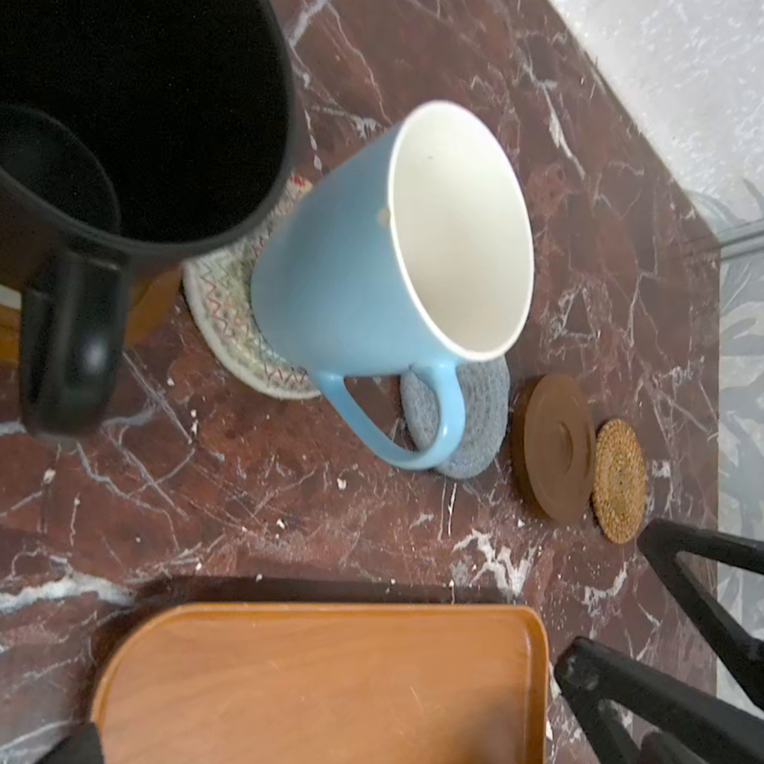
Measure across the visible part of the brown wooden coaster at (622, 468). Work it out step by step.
Real size ≈ 10.5 cm
Edges: (614, 542), (625, 423)
Size in the image = √((625 - 614)² + (542 - 423)²) = 120 px
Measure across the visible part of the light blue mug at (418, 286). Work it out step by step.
Real size ≈ 11.3 cm
Edges: (316, 384), (520, 189)
Size in the image = √((520 - 316)² + (384 - 189)²) = 282 px
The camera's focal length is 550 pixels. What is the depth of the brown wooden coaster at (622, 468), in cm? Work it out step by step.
Distance from the camera = focal length × real size / size in the image = 550 × 10.5 / 120 = 48.1 cm
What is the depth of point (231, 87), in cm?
15.5
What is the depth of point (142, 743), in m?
0.215
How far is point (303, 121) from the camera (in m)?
0.288
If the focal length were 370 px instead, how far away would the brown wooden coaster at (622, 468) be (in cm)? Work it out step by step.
Distance from the camera = focal length × real size / size in the image = 370 × 10.5 / 120 = 32.4 cm
